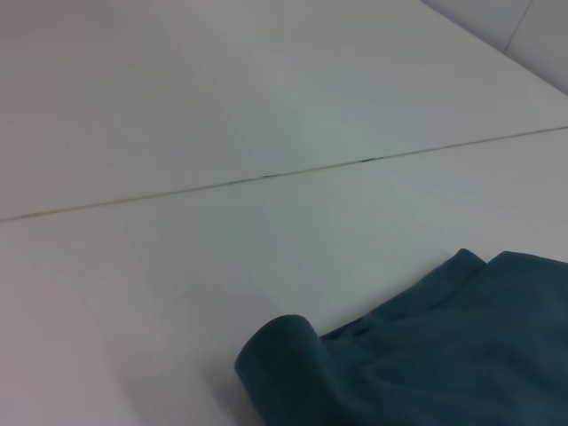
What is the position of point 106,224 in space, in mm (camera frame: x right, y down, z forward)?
(-106, 5, 337)

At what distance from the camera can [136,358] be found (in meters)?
0.272

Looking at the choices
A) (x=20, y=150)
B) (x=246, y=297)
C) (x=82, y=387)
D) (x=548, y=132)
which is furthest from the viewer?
(x=548, y=132)

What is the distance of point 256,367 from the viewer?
26.1 centimetres

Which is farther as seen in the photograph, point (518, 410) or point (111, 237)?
point (111, 237)

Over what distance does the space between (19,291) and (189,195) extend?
0.433ft

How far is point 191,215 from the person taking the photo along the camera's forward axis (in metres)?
0.365

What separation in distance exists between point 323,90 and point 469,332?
0.345 meters

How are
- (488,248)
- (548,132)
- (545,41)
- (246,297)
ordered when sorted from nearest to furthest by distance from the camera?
1. (246,297)
2. (488,248)
3. (548,132)
4. (545,41)

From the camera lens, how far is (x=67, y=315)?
0.280 meters

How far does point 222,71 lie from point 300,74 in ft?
0.306

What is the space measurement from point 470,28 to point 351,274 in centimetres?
71.6

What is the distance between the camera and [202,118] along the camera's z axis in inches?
18.34

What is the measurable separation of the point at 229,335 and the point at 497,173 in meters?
0.359

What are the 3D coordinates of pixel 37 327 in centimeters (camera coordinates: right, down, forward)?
(-11.9, 5.5, 27.1)

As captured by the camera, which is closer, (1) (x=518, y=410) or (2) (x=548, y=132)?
(1) (x=518, y=410)

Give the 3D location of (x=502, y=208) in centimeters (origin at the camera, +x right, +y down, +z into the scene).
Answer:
(20.1, -0.8, 48.9)

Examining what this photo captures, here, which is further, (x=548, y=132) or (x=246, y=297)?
(x=548, y=132)

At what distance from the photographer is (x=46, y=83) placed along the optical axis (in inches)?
17.30

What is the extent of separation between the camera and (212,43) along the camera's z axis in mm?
591

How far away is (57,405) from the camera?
0.244 m

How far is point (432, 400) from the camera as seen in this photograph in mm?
260

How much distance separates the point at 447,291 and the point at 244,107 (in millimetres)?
257
